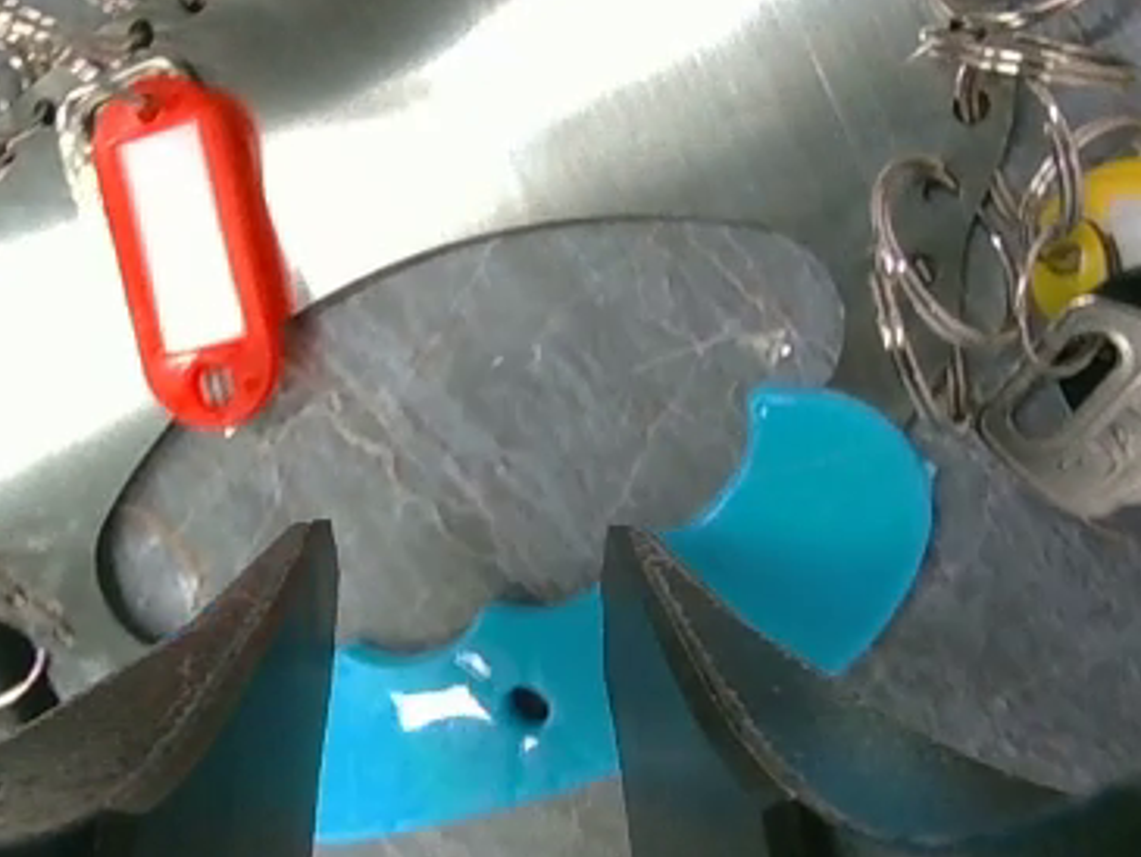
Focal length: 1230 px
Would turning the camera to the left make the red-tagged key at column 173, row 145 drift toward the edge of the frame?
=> no
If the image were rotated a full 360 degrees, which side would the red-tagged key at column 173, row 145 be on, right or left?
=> left
